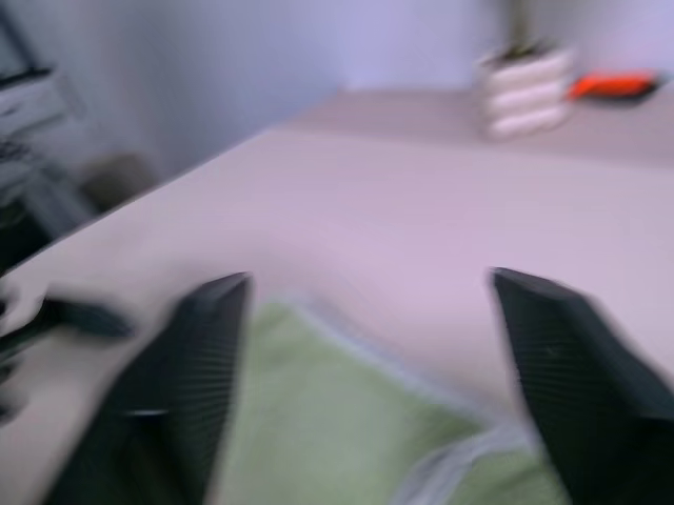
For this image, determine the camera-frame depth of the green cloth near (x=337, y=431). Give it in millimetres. 205 mm
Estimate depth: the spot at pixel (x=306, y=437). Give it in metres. 0.208 m
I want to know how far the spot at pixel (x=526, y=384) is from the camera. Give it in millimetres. 85 mm
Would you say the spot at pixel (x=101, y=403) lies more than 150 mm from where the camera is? No
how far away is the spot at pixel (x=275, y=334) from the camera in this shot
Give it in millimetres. 273 mm
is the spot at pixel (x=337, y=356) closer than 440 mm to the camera Yes
